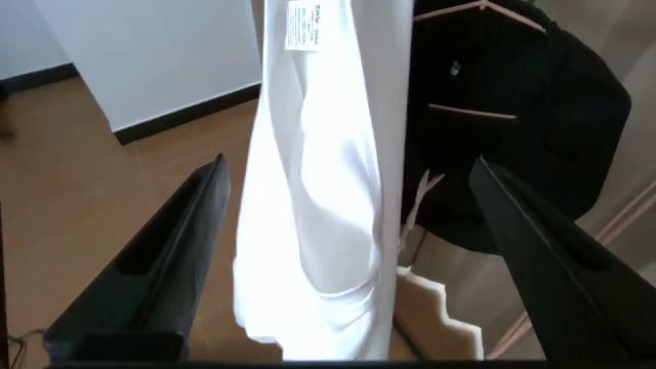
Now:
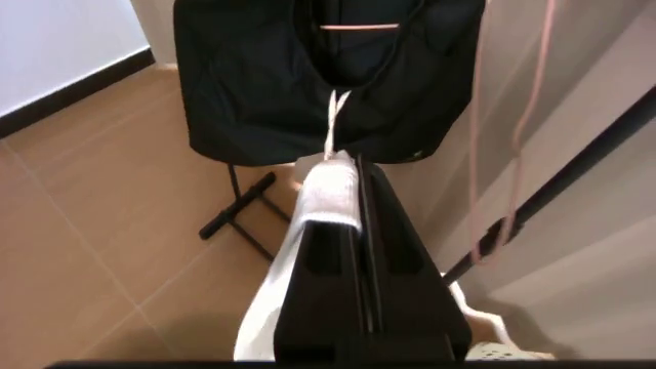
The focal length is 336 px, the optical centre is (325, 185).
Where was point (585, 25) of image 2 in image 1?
out of view
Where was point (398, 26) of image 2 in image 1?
[515, 118]
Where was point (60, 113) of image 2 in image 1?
[180, 127]
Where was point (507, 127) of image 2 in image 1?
[628, 239]
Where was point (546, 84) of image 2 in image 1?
out of view
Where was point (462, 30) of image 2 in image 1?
[590, 132]
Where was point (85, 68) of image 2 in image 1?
[209, 93]
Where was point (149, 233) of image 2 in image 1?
[223, 250]
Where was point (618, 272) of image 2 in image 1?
out of view
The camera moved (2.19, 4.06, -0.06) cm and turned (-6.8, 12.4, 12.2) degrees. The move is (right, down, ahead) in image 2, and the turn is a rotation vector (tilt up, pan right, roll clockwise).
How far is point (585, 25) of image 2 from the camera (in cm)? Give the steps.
Match in image 1: out of view, so can't triangulate
Depth by eye ~ 52.8 cm
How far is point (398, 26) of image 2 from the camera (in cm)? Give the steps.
Match in image 1: (515, 118)
Lens distortion: small
Without the rotation = (515, 118) rotated by (6.8, -12.4, -12.2) degrees = (413, 54)
Parallax in y = 54 - 26 = 28 px
Pixels from centre = 54 - 185 = -131 px
Depth = (focal length * move down - pixels from centre * move ahead) / parallax = (336 * 4.06 - (-131) * (-0.06)) / 28 = (1364.16 - 7.86) / 28 = 1356.3 / 28 = 48.4 cm
